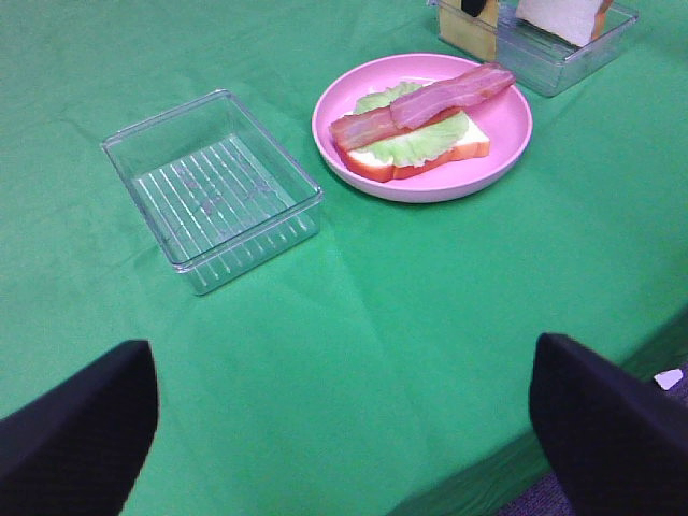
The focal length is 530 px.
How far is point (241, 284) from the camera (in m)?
0.442
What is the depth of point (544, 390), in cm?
11.5
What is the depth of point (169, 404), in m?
0.378
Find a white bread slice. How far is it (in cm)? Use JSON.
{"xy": [576, 20], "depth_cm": 60.8}
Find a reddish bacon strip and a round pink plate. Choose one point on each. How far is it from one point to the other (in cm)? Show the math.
Reddish bacon strip: at (441, 99), depth ≈ 52.3 cm
Round pink plate: at (505, 118), depth ≈ 53.2 cm
Offset in the image plane ≈ 6.8 cm
Depth offset = 53.2 - 52.3 = 0.9 cm
Distance = √(offset in the image plane² + depth offset²) = √(6.8² + 0.9²) = 6.9 cm
